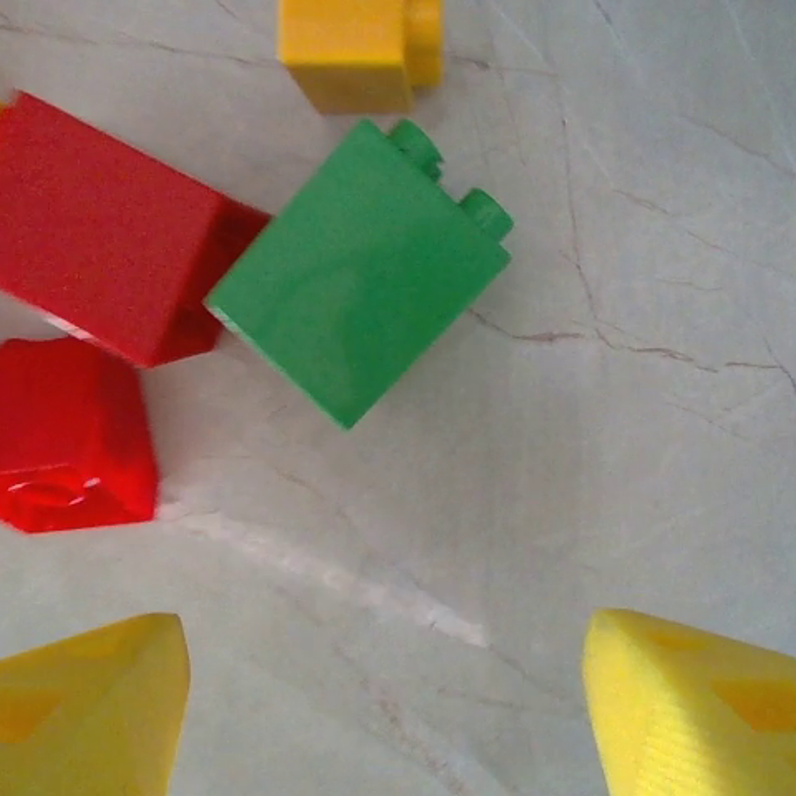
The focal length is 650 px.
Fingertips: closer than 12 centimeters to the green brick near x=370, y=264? yes
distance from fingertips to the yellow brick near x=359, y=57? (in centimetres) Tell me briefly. approx 8.7 centimeters
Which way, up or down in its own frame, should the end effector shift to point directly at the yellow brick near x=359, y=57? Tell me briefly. It's up.
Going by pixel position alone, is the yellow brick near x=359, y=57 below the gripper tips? No.
